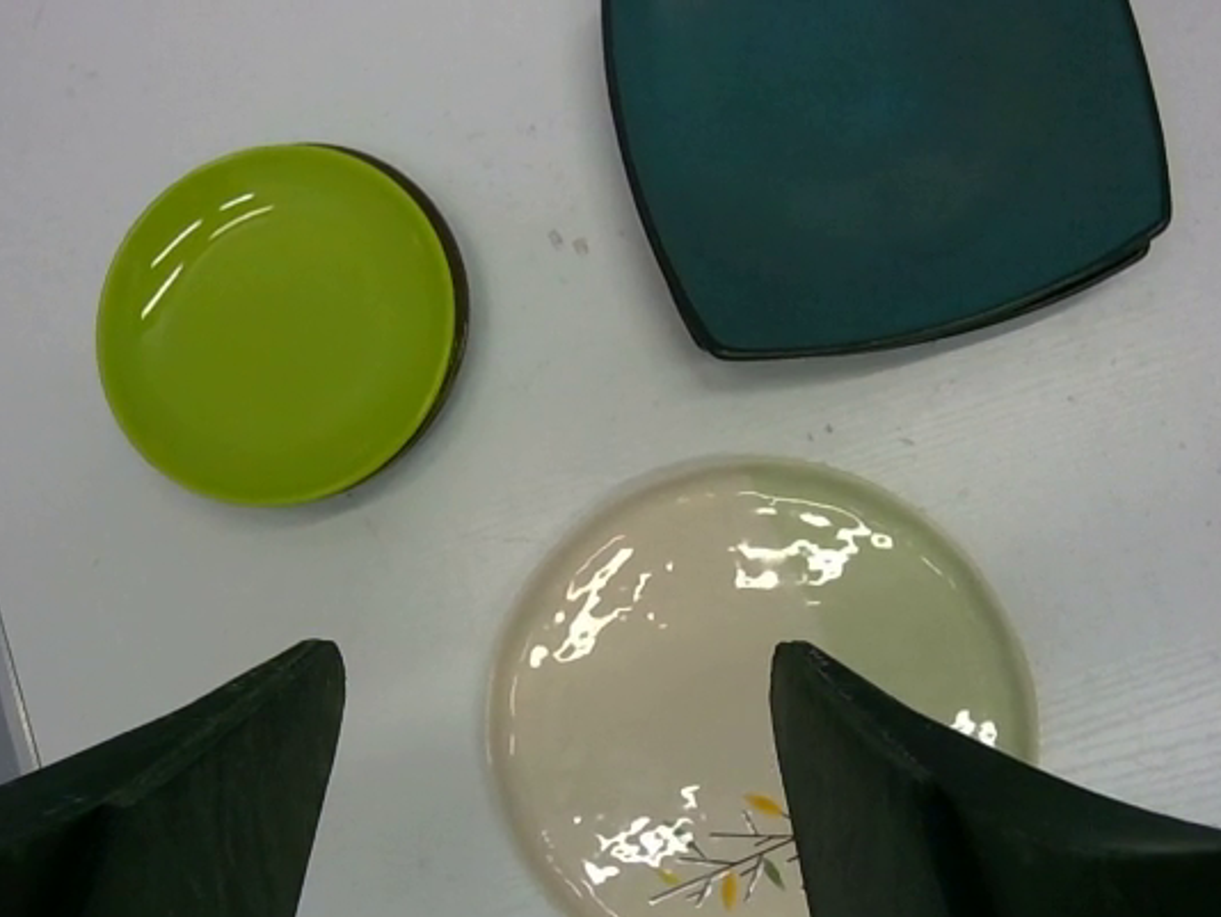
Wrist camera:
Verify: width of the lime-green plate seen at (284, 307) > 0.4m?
No
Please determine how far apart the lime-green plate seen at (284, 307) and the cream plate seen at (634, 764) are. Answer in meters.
0.240m
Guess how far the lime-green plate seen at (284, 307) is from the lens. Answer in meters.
0.375m
